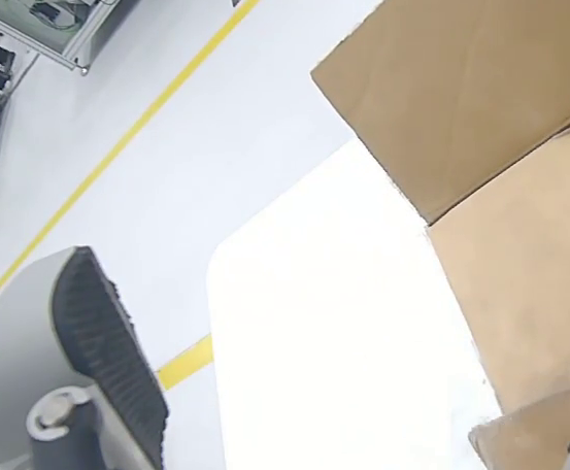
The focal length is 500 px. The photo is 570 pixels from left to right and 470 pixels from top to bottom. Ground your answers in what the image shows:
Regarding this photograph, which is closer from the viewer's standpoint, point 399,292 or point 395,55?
point 395,55

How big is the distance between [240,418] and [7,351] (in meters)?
0.565

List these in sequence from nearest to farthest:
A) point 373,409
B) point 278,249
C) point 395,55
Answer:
1. point 395,55
2. point 373,409
3. point 278,249

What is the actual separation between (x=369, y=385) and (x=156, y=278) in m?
1.708

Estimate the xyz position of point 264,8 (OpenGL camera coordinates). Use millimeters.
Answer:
(-84, 949, -2136)

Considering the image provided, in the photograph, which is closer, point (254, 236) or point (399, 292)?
point (399, 292)

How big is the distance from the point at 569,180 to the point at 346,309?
12.85 inches

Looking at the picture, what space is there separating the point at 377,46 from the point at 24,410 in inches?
10.51

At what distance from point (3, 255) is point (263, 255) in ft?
11.356

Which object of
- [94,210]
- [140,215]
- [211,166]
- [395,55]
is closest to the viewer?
[395,55]

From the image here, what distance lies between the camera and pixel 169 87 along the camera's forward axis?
100.06 inches

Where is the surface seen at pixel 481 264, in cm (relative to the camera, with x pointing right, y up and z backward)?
(11.7, -1.7, -28.1)

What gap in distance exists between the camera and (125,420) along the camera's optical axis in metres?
0.097

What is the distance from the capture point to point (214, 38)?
2358 millimetres

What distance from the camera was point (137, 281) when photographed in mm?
2187

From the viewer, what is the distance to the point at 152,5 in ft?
10.023

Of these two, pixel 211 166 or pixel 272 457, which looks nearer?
pixel 272 457

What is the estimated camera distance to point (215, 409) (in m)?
1.588

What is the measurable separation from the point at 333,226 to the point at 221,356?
0.241 meters

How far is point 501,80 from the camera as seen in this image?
272 millimetres

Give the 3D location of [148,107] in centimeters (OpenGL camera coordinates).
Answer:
(-68.4, 64.3, -263.7)

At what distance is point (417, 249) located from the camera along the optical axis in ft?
1.652

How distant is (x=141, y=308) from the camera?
2096 millimetres
